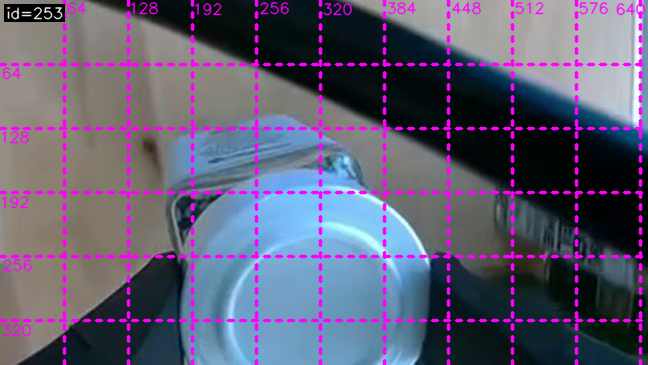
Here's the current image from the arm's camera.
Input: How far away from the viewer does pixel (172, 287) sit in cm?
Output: 8.9
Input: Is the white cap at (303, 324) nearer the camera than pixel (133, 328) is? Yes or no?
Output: No.
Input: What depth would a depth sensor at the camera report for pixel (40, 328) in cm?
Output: 26.0
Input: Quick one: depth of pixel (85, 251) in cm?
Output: 25.9
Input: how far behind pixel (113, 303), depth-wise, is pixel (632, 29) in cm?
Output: 17.9
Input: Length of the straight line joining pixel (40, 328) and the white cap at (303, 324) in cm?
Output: 21.3
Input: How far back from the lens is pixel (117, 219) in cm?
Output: 26.0
